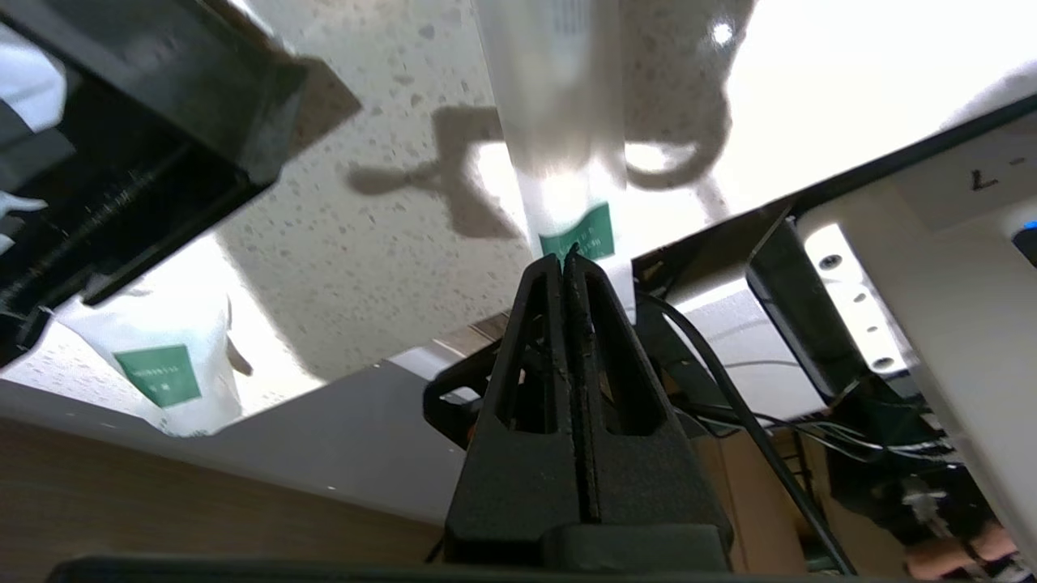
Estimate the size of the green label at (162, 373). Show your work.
Real span ≈ 2.6 cm
Endpoints: (132, 382), (191, 365)
Apparent span = √((191 − 132)² + (382 − 365)²) = 61 px
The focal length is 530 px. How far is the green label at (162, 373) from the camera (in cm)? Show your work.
Distance = focal length × real span / apparent span = 530 × 2.6 / 61 = 22.6 cm
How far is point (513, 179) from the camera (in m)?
0.181
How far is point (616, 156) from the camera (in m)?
0.169
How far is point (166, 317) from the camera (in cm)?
22.1
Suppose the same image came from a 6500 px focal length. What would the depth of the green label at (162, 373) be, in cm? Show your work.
Distance = focal length × real span / apparent span = 6500 × 2.6 / 61 = 277.0 cm
